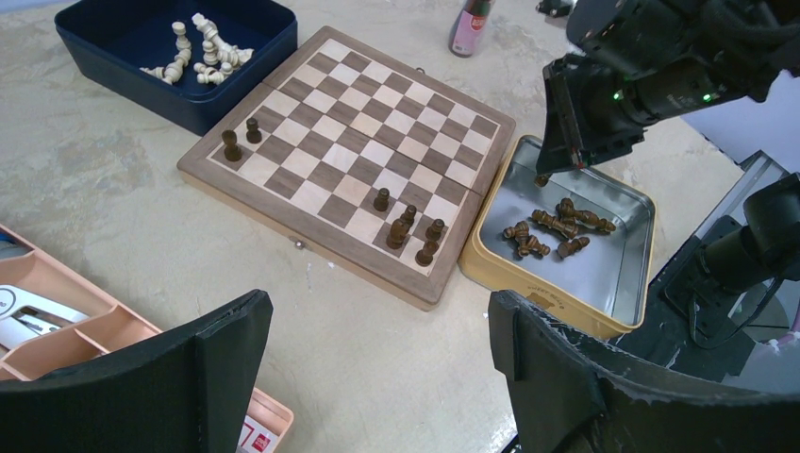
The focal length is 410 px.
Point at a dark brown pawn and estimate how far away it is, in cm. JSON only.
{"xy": [228, 136], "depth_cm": 38.4}
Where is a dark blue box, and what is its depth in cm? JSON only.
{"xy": [115, 32], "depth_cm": 46.9}
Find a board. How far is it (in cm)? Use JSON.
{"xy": [368, 127], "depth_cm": 46.9}
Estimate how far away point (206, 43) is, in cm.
47.2
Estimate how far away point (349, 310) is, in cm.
38.7
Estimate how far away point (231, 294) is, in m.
0.37
